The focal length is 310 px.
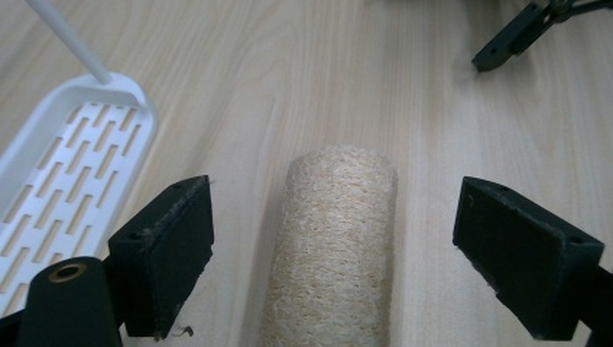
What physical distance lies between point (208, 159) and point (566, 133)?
20.8cm

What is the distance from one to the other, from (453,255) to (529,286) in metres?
0.087

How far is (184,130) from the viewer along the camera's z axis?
188mm

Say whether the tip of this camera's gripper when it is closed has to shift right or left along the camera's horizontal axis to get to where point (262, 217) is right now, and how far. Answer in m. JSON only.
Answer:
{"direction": "left", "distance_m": 0.033}

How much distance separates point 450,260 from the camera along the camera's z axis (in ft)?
0.498

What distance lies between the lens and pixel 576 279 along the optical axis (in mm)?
63

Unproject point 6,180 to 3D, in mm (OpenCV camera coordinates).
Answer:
(-158, 3, 164)

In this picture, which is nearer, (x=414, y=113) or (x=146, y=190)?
(x=146, y=190)

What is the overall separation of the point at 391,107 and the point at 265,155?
83 mm

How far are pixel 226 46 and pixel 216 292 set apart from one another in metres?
0.162

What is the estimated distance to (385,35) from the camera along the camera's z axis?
22.3cm

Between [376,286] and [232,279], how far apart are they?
73mm

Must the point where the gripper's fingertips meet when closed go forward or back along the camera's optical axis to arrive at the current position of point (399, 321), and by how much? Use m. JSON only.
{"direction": "forward", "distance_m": 0.026}

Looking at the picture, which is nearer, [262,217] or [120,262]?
[120,262]

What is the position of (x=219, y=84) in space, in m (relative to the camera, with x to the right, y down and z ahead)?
(-0.057, -0.058, 0.204)

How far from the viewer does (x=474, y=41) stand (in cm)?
21.8

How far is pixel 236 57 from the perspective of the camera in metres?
0.215

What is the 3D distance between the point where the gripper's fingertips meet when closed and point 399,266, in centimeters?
6.3

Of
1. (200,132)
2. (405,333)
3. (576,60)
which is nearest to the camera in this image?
(405,333)

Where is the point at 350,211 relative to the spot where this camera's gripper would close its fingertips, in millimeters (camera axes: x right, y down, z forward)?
(6, 6, 0)

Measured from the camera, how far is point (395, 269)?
0.150 metres

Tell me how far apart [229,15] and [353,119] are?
0.425 feet

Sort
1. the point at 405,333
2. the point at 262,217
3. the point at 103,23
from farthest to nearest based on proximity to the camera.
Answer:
the point at 103,23, the point at 262,217, the point at 405,333

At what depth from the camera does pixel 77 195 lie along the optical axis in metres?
0.169

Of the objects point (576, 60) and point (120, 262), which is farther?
point (576, 60)

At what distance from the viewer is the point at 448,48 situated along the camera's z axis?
8.51 inches

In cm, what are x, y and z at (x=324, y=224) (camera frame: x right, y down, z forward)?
(0.6, 1.8, 11.2)
